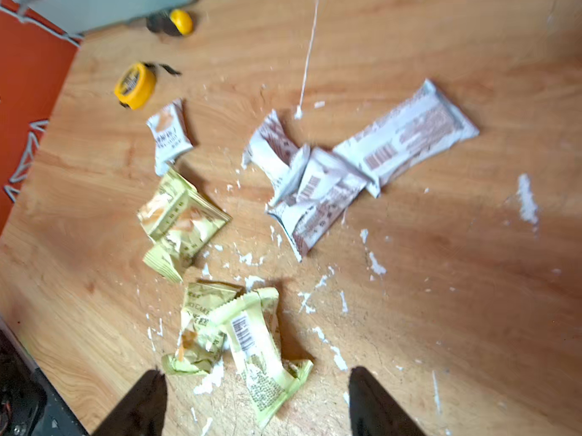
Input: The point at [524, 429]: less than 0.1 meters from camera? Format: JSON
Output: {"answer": false}
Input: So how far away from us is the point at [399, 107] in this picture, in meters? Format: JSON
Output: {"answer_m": 0.218}
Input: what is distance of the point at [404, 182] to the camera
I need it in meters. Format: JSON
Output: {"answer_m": 0.216}
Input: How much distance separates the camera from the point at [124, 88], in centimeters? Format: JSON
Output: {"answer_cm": 37.8}
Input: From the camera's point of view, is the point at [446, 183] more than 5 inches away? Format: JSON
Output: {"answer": true}
